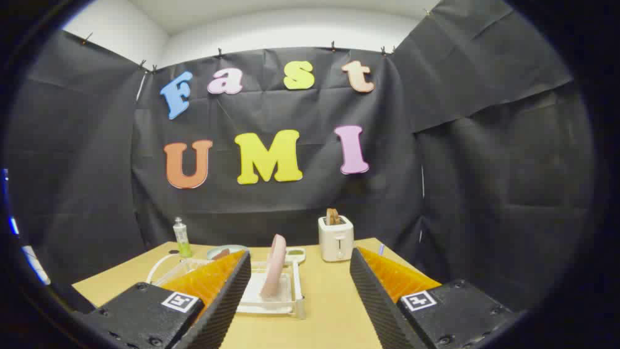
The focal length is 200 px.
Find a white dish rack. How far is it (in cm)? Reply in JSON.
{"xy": [270, 296], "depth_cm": 42.6}
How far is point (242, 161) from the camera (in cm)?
104.1
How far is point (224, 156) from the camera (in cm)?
103.3
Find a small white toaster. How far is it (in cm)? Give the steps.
Pixel: (336, 238)
Edges: (318, 239), (353, 237)
Size in pixels = √((353 − 318)² + (239 − 237)²) = 35 px
Physical size ≈ 13.0 cm
Depth = focal length × physical size / size in pixels = 200 × 13.0 / 35 = 74.3 cm
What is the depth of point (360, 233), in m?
1.06
